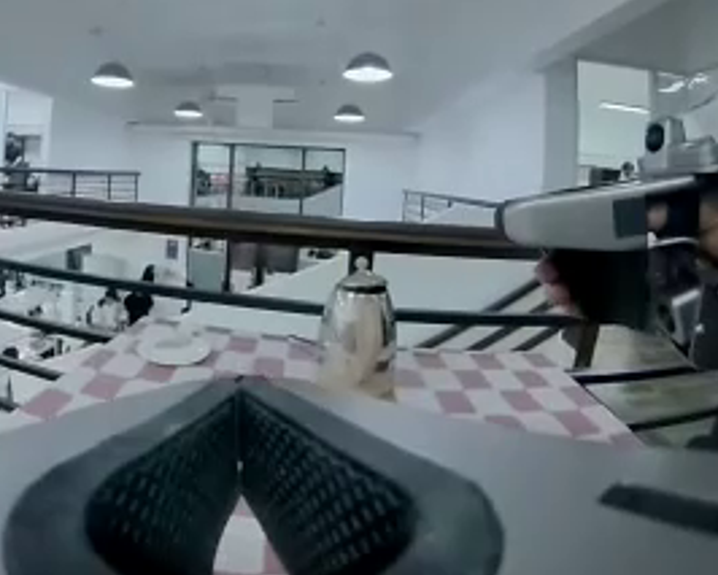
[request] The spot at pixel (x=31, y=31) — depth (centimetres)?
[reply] 310.7 centimetres.
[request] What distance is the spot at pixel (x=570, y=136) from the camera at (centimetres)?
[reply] 343.9 centimetres.
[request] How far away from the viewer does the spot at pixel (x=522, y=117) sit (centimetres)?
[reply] 370.6 centimetres.
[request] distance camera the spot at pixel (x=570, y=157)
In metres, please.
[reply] 3.489 metres.
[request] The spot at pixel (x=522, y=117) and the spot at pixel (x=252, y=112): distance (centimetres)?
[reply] 442.8 centimetres.
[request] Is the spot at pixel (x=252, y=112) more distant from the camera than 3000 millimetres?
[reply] Yes.
